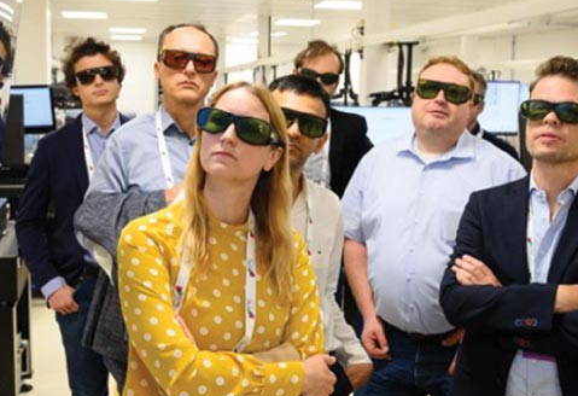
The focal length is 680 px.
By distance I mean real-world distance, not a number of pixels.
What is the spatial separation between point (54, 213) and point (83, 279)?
28cm

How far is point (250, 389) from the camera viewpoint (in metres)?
1.35

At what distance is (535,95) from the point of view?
6.16 feet

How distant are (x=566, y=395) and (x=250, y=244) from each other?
872mm

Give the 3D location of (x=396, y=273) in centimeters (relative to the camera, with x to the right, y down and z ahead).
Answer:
(34, 24, 216)

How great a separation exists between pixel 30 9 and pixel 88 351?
8.23 metres

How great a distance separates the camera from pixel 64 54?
2.56 meters

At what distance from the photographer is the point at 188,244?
141 cm

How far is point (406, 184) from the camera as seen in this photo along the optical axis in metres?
2.23

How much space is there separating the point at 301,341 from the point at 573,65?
106 cm

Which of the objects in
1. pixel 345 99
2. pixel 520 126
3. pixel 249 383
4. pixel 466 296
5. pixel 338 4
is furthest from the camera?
pixel 338 4

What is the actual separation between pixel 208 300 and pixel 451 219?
100 centimetres

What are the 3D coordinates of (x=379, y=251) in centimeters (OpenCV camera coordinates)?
(29, 17, 222)

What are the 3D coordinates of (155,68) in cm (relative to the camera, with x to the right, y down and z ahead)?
(-38, -37, 191)

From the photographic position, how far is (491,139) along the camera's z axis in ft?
12.0

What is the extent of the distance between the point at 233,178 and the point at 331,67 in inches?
65.3

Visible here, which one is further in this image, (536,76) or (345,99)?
(345,99)

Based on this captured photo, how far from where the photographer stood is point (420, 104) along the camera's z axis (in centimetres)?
227

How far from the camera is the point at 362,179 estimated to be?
2.36 metres

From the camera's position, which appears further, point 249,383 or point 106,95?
point 106,95

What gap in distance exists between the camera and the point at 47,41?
947 centimetres

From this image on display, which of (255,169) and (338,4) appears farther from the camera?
(338,4)

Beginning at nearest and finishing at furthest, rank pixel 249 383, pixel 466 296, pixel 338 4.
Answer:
1. pixel 249 383
2. pixel 466 296
3. pixel 338 4
